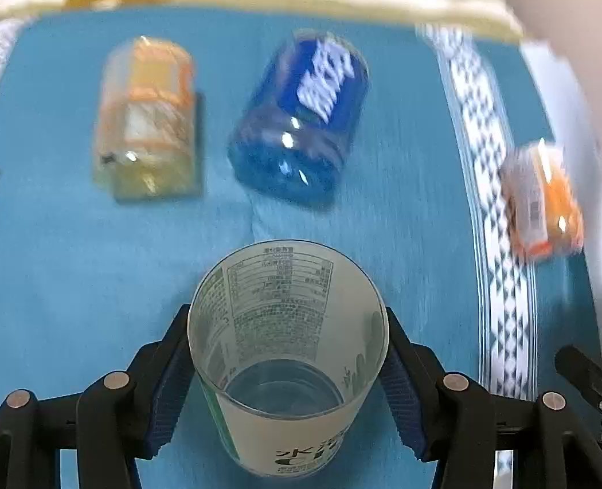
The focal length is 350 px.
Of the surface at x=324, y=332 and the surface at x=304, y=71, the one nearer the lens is the surface at x=324, y=332.
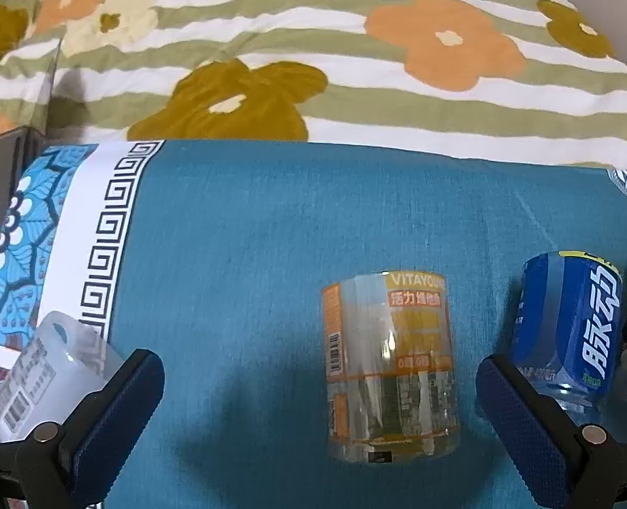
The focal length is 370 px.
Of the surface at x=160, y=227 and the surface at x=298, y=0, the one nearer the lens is the surface at x=160, y=227.
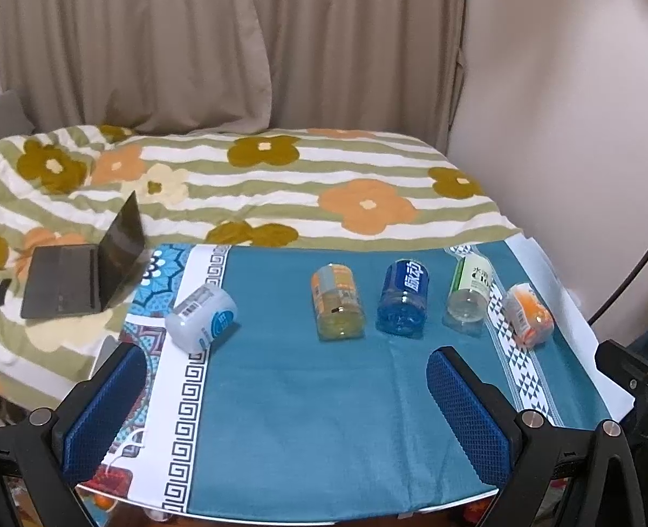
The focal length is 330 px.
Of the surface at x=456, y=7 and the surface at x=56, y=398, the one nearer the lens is the surface at x=56, y=398.
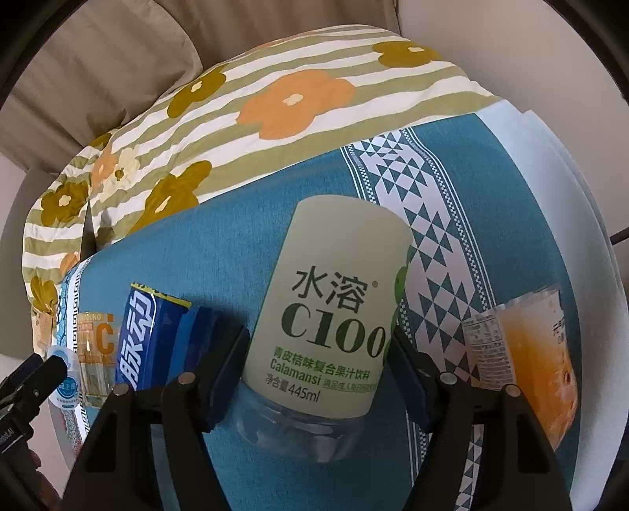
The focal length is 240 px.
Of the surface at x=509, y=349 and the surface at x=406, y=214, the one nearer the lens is the surface at x=509, y=349.
